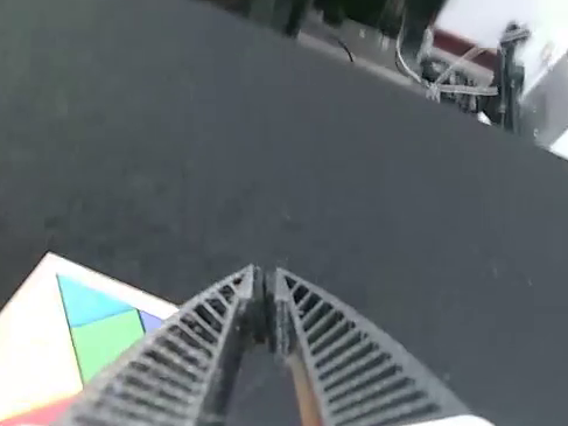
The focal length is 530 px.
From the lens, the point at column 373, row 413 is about 8.5 cm away.
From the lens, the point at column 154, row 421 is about 8.2 cm away.
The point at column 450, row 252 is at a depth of 37.4 cm.
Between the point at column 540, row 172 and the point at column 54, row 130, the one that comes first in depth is the point at column 54, row 130.
